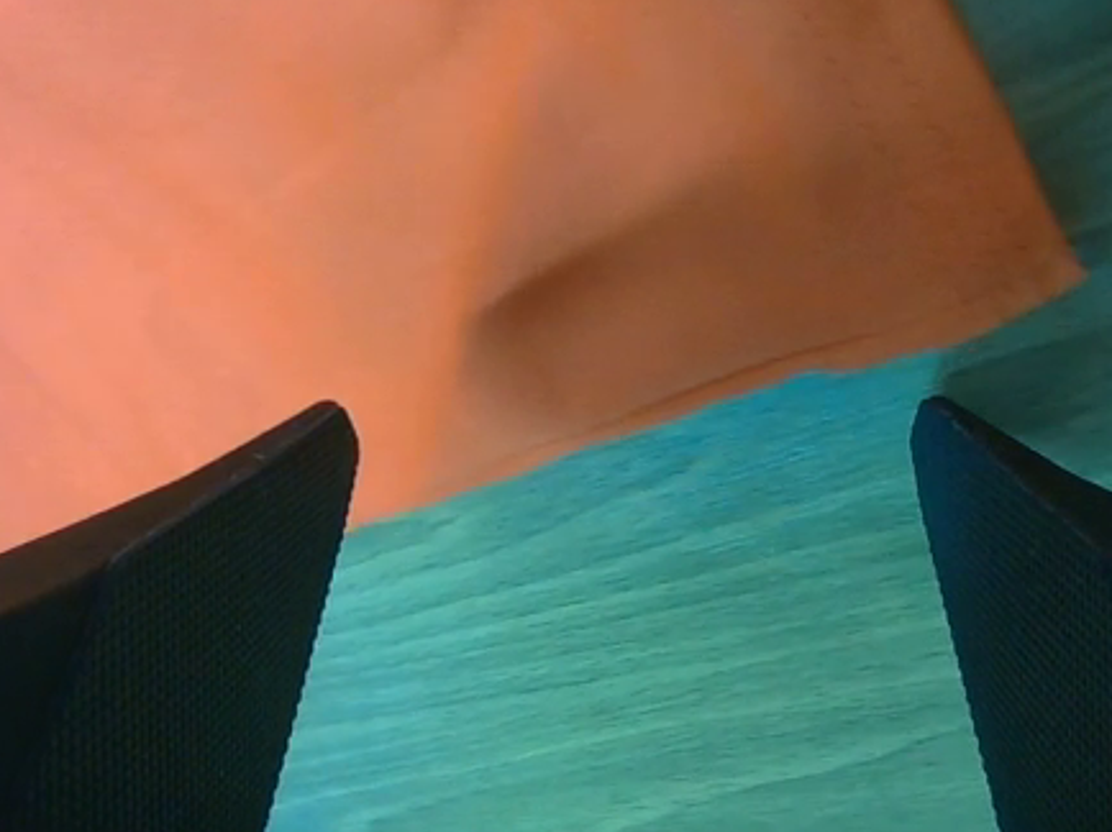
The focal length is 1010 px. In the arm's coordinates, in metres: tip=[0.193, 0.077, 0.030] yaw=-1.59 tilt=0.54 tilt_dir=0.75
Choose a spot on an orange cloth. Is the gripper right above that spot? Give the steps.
Orange cloth: pixel (452, 55)
Spot straight below the gripper: (678, 357)
Gap right in the picture ≈ -0.036 m
Gap up in the picture ≈ 0.047 m
Picture right, in the arm's axes = (cos(yaw), sin(yaw)) = (cos(-1.59), sin(-1.59)) = (-0.019, -1.000)
Picture up, in the arm's axes = (-sin(yaw), cos(yaw)) = (1.000, -0.019)
Move = gap right · picture right + gap up · picture up = -0.036 · (-0.019, -1.000) + 0.047 · (1.000, -0.019) = (0.048, 0.035) m
Target = tip + move = (0.193, 0.077) + (0.048, 0.035) = (0.241, 0.112) m
Length of the move = √(0.048² + 0.035²) = 0.059 m
Lined up (within 0.02 m)? 0.059 ≥ 0.02, so no
